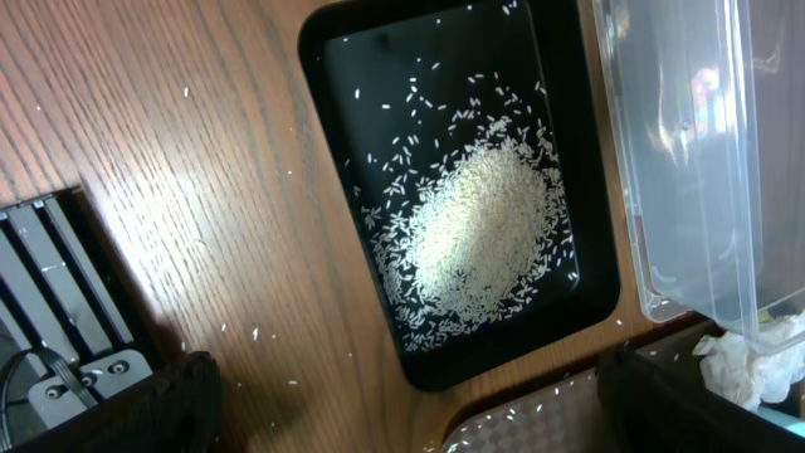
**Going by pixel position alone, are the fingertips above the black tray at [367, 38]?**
no

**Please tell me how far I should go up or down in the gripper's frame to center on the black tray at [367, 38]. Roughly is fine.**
up: 7 cm

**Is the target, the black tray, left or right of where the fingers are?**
left

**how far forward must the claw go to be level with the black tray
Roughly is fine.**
24 cm

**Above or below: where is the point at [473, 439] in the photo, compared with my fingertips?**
below

